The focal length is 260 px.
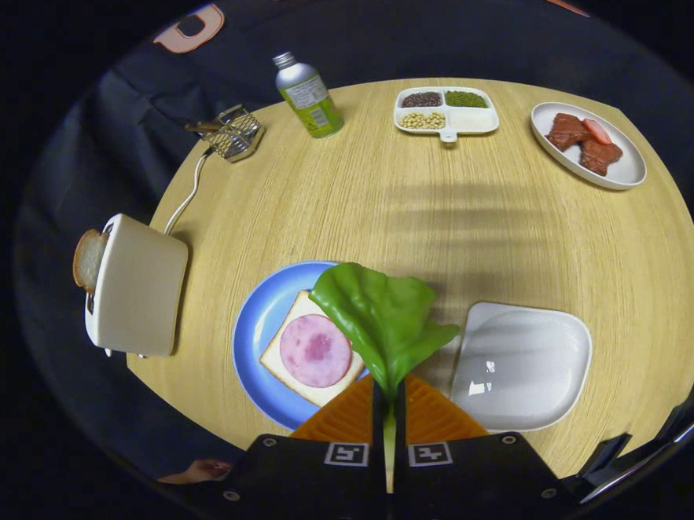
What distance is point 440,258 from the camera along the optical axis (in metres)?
0.252

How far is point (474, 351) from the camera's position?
0.202 meters

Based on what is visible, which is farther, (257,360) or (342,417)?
(257,360)

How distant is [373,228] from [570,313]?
24.4 cm

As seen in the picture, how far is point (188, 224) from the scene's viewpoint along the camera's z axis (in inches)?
17.91

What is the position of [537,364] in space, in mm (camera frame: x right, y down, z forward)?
(174, 112, 173)

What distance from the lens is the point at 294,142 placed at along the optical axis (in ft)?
1.364

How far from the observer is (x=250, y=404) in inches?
10.71

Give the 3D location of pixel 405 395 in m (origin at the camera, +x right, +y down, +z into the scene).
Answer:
(0.026, 0.076, 0.107)

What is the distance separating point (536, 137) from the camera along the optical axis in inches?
9.95

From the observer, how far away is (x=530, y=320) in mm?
191

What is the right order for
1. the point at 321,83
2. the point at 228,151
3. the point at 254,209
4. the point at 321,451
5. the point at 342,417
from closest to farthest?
the point at 321,451 → the point at 342,417 → the point at 321,83 → the point at 254,209 → the point at 228,151

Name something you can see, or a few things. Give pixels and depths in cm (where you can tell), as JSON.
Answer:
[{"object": "wooden table", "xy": [478, 229], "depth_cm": 24.6}, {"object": "divided white dish", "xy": [446, 111], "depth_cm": 31.2}, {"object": "cream toaster", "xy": [141, 289]}, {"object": "white cord", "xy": [189, 197]}, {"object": "blue plate", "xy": [258, 324], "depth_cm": 28.3}, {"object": "green lettuce leaf", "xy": [382, 316], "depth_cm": 14.5}]

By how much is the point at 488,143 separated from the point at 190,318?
21.17 inches

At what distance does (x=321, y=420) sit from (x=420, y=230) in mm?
234

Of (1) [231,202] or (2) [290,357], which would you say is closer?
(2) [290,357]

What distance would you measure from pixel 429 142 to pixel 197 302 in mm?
442

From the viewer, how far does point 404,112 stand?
34.1cm
